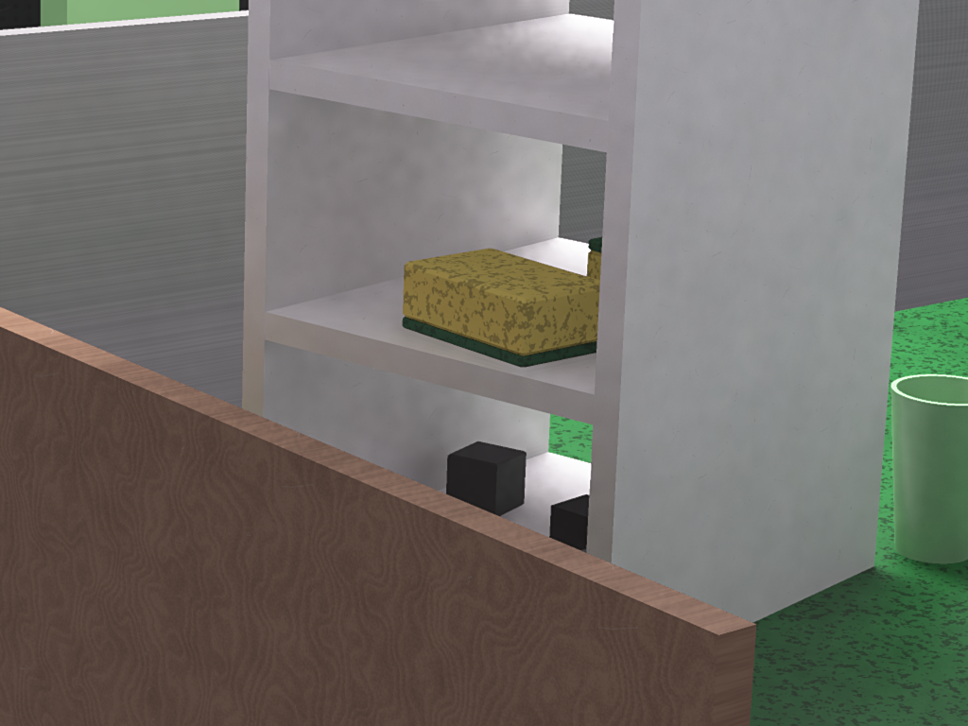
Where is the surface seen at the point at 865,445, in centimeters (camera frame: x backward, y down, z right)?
(-162.0, 4.7, 21.9)

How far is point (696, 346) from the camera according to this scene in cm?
145.7

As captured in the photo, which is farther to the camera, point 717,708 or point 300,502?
point 300,502

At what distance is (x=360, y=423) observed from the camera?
1.640m

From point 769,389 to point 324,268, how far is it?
26.1 cm

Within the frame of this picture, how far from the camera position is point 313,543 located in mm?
1254

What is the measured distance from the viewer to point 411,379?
1670mm

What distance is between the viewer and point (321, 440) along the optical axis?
5.299ft

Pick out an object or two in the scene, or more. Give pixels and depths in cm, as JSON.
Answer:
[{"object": "block", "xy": [488, 476], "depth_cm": 165.8}]

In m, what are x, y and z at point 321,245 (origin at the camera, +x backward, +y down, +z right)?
(-1.581, -0.066, -0.091)

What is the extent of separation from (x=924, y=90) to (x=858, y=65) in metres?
1.007

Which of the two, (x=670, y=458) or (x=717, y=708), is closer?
(x=717, y=708)

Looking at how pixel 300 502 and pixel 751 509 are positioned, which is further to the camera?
pixel 751 509

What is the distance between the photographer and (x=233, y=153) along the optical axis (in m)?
2.045

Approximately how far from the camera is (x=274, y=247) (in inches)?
61.03

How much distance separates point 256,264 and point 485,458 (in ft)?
0.660

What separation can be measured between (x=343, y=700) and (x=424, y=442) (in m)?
0.451

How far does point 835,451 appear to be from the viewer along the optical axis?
1593 mm
